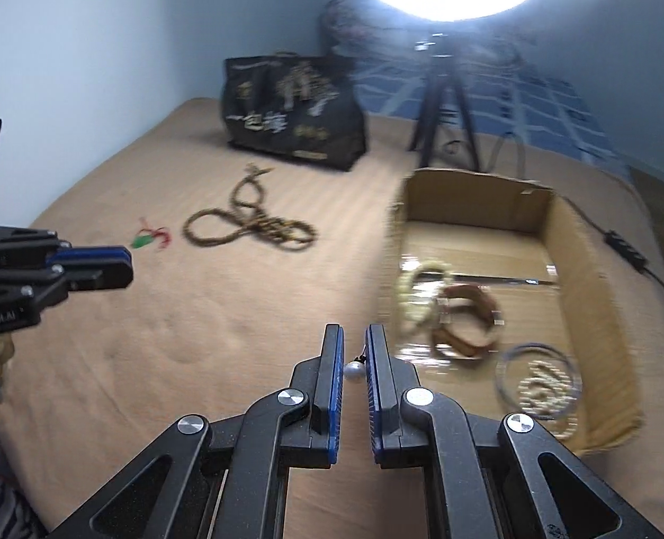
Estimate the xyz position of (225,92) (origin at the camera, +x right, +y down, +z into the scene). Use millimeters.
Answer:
(-175, -279, 445)

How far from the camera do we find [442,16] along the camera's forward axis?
0.257m

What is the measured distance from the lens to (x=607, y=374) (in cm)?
16.4

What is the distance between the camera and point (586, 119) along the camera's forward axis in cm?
65.2

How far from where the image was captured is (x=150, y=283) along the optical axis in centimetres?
30.3

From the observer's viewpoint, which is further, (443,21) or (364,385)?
(443,21)

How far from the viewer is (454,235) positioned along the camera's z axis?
1.031 feet

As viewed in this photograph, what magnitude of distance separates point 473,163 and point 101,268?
43.5 centimetres

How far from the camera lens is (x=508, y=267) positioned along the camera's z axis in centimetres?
27.9

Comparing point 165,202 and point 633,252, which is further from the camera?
point 165,202

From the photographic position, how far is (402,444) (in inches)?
2.70

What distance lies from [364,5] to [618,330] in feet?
3.832

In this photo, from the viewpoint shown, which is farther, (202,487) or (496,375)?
(496,375)

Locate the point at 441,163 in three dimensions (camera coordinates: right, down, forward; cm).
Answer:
(15.6, -15.2, 42.9)

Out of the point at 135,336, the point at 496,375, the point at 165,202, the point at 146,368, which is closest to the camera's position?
the point at 496,375

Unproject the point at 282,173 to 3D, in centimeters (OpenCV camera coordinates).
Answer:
(-6.9, -13.1, 42.9)

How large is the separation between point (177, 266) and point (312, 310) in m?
0.159

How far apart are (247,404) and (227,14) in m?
0.896

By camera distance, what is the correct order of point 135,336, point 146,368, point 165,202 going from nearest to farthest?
point 146,368 < point 135,336 < point 165,202

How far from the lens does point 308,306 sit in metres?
0.275

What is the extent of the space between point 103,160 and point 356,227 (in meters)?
0.574

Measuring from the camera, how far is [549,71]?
1.032m

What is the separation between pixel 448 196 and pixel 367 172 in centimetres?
14.1
